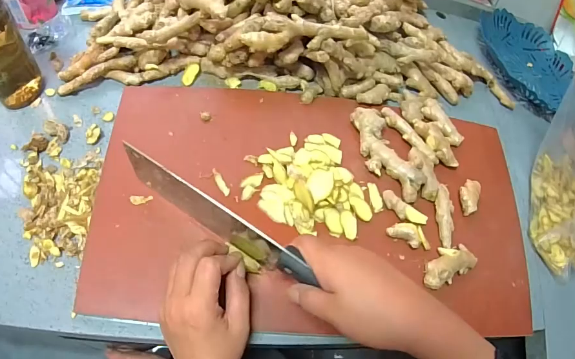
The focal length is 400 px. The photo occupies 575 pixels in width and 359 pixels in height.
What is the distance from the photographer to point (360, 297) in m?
0.273

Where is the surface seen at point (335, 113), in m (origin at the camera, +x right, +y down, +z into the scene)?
(0.063, -0.085, 0.502)

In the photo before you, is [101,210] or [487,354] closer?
[487,354]

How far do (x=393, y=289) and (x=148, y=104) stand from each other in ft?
1.218

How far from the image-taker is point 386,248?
1.385 feet

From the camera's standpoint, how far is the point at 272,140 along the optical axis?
46.8 cm

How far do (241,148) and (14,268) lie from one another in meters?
0.301

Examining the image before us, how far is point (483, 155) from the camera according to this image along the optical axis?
0.506m

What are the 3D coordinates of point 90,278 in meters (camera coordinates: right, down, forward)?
(-0.201, 0.099, 0.360)

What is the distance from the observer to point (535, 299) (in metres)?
0.430

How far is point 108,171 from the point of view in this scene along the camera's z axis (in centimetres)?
42.8

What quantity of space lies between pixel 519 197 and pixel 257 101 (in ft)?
1.280

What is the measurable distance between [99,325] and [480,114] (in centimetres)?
60.6

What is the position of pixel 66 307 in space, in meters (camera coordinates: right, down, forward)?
(-0.231, 0.131, 0.354)

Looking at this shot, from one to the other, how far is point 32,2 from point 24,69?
0.163m

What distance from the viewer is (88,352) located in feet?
3.114

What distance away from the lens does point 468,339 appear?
0.266 meters

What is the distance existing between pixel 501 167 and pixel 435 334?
337 millimetres

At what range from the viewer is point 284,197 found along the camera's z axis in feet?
1.404
